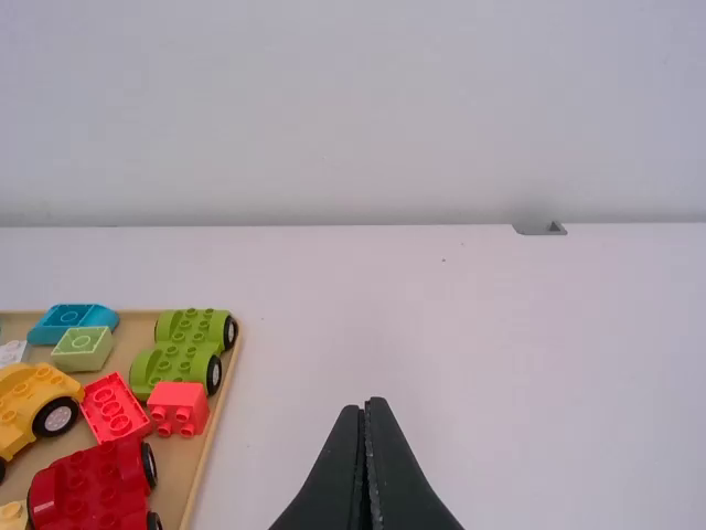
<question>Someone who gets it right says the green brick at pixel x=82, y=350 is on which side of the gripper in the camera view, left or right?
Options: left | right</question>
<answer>left</answer>
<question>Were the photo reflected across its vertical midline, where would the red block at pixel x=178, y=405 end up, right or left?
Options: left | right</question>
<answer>right</answer>
